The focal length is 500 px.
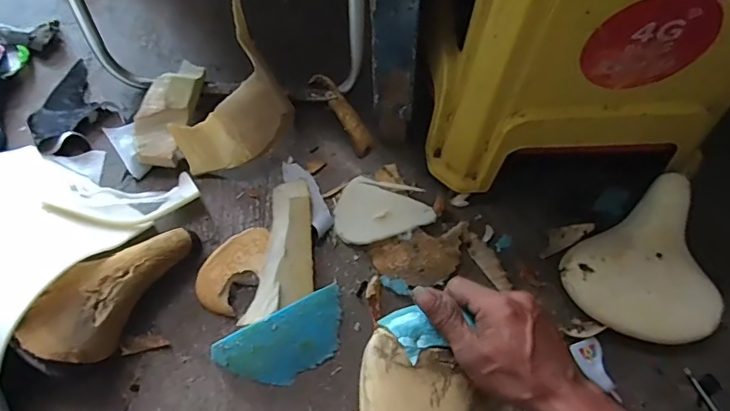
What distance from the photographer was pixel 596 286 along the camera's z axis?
0.629 metres

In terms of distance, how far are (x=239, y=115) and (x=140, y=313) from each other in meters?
0.304

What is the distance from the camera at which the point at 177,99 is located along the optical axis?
749 millimetres

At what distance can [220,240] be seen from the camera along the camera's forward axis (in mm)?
710

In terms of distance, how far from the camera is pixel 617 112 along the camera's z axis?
57.7 centimetres

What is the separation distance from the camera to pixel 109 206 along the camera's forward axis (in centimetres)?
69.6

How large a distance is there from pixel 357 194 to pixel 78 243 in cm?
38.5

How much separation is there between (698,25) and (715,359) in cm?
39.5

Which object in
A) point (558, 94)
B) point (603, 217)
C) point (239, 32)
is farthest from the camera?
point (239, 32)

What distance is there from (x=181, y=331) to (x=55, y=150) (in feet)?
1.183

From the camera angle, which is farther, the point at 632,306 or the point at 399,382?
the point at 632,306

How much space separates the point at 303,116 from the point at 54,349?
46.2cm

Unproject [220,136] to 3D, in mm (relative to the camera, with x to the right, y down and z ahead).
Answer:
(-206, -99, 705)

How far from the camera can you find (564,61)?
0.520 m

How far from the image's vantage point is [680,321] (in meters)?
0.610

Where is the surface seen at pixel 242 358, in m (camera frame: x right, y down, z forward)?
(-0.154, 0.190, 0.613)

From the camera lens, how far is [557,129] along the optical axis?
59.7 centimetres

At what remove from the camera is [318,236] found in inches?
27.29

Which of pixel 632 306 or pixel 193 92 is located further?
pixel 193 92

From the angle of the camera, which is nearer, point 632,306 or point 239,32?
point 632,306

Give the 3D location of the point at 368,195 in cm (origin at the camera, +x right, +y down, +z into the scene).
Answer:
(0.4, -1.4, 70.6)

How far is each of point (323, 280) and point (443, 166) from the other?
233 mm

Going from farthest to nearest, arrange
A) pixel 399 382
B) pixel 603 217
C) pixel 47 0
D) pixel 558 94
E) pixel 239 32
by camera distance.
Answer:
pixel 47 0 → pixel 239 32 → pixel 603 217 → pixel 558 94 → pixel 399 382
